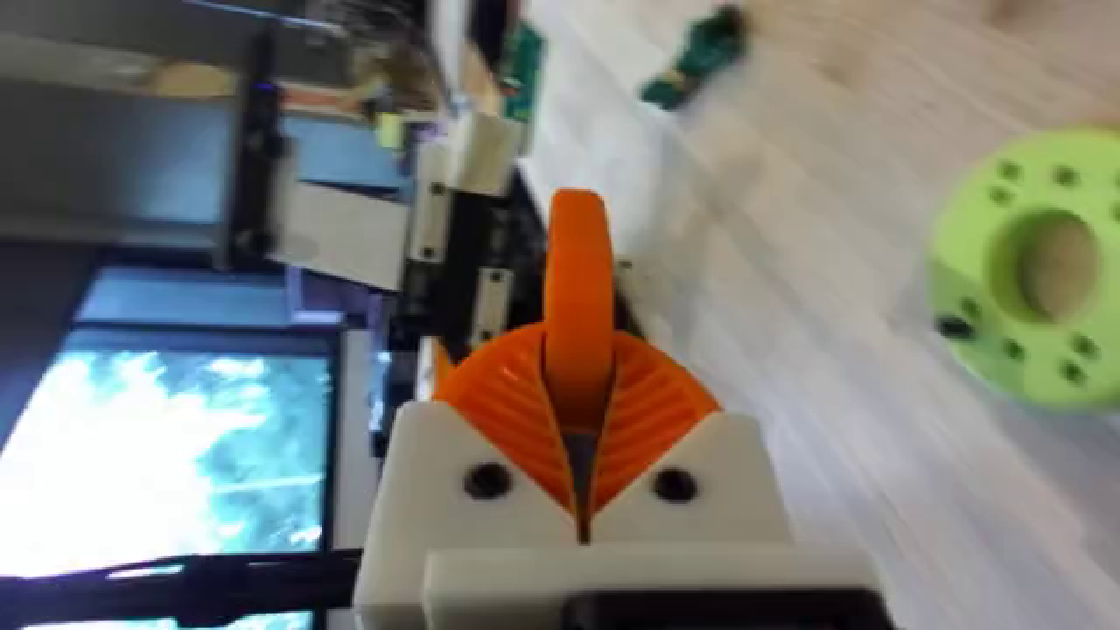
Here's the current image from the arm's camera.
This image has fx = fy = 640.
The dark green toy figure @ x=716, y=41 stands 2.5 centimetres high.
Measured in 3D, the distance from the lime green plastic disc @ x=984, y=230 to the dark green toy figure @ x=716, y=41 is 24.7 centimetres.
